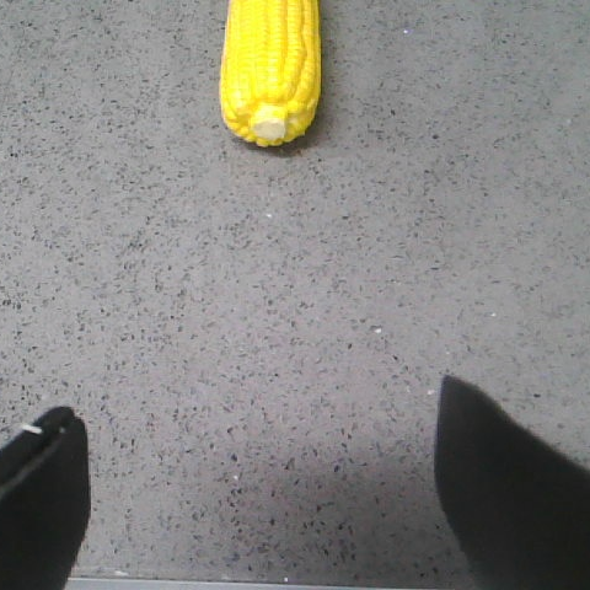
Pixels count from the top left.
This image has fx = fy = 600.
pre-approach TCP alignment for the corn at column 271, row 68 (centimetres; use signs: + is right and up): [+0.3, +6.4]
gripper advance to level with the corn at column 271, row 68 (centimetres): 20.9
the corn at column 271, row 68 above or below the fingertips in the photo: above
